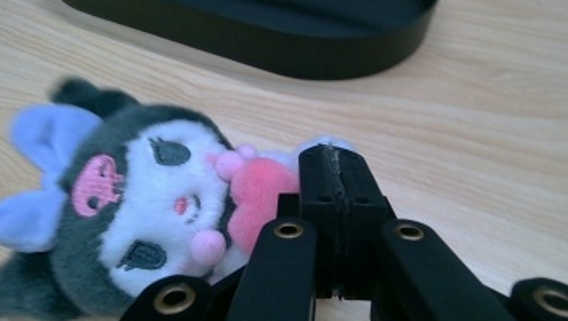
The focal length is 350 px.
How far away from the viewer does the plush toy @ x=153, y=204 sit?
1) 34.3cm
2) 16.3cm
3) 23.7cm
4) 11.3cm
4
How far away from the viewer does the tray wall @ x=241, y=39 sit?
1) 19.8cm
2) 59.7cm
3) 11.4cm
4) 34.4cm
1
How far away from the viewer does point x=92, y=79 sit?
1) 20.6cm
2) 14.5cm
1
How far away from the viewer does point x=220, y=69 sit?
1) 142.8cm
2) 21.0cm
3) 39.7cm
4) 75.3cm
2
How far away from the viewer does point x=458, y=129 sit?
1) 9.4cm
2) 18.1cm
2
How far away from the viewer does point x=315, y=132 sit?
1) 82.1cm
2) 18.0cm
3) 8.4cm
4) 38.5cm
2
